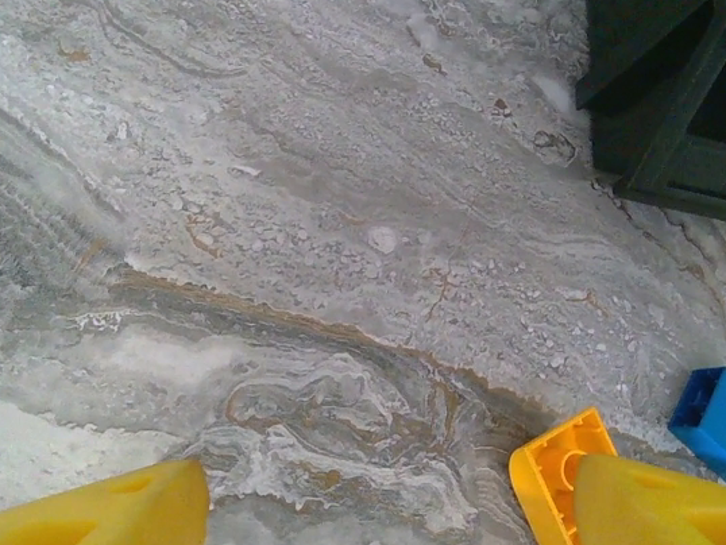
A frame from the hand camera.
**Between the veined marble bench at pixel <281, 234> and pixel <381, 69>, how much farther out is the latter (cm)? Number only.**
3.0

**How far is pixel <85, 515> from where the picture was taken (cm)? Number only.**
7.1

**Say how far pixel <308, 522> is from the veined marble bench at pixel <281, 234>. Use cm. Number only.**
9.4

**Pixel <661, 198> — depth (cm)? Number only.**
20.0

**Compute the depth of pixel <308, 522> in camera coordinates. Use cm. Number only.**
16.2

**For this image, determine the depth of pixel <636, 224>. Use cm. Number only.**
23.2

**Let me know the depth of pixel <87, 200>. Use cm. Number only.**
16.9

